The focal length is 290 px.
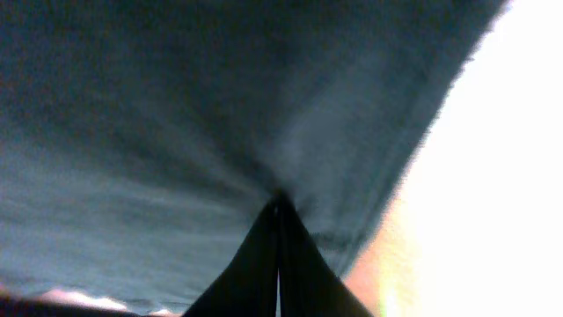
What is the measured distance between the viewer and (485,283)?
122 millimetres

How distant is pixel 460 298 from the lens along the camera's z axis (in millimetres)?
138

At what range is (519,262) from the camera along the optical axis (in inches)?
4.12

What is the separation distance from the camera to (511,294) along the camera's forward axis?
12.5 cm

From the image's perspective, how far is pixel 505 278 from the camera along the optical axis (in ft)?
0.377

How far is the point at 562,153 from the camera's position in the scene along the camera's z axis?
0.068 m

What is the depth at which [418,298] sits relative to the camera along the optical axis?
145 millimetres

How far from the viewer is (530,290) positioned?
0.387 feet
